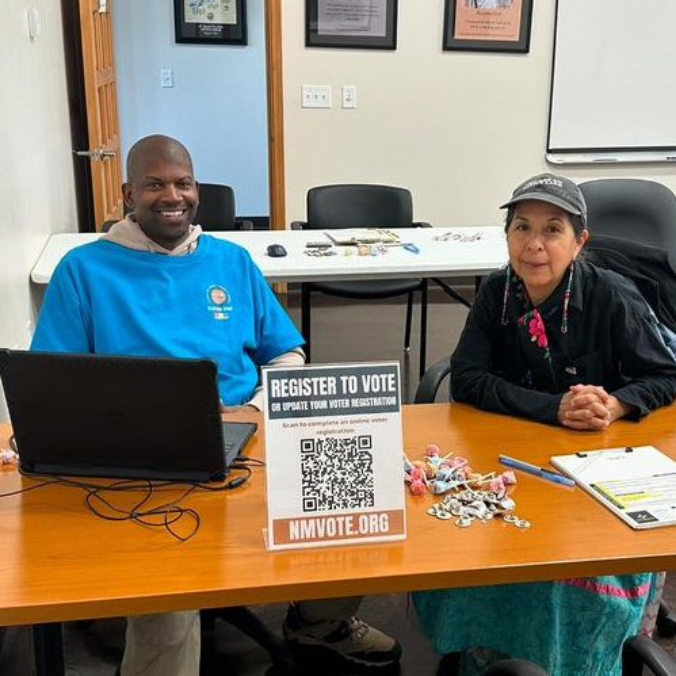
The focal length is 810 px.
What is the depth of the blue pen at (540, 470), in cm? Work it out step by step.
Edges: (498, 458), (574, 484)
Real span across the line of sight ≈ 13.9 cm
Apparent span = √((574 − 498)² + (484 − 458)²) = 80 px
Depth = focal length × real span ÷ apparent span = 810 × 13.9 ÷ 80 = 140.7 cm
